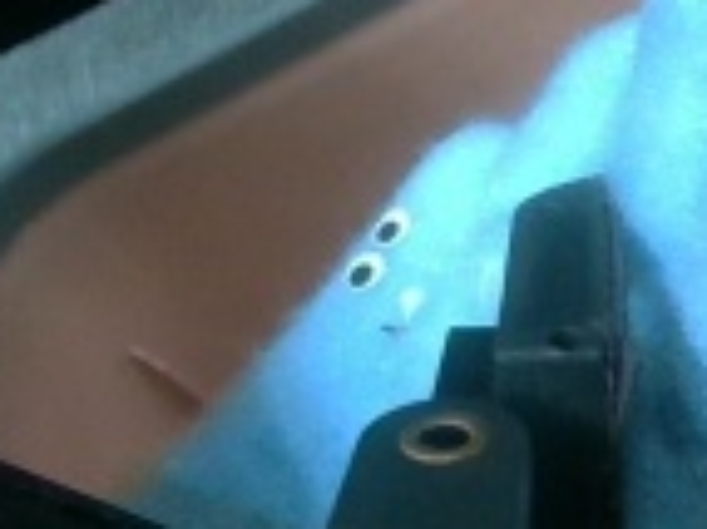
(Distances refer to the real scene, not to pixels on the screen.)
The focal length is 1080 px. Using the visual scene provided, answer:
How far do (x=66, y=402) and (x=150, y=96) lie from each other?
0.063m

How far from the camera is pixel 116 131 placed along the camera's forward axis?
0.216 metres

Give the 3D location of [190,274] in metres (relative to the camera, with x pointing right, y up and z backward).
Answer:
(-0.033, -0.002, -0.240)

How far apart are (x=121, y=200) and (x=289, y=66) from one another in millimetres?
43

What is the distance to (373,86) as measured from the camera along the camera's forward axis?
0.715ft

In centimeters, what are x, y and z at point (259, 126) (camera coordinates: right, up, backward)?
(-1.7, 2.7, -21.9)

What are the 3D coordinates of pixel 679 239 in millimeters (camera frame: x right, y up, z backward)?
(27, 2, -88)

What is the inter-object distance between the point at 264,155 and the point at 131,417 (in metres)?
0.064

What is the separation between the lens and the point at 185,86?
8.38 inches

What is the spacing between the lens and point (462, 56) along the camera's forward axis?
217 millimetres

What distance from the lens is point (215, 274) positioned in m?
0.242

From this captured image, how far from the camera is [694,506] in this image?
82 millimetres

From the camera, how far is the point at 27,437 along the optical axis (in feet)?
0.715

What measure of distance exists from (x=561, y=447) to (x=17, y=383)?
164 mm

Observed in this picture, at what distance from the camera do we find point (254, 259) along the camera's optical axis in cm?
24.2

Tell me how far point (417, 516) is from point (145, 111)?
0.164 metres

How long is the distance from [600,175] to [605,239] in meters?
0.013

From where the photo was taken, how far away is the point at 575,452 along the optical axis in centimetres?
7.2
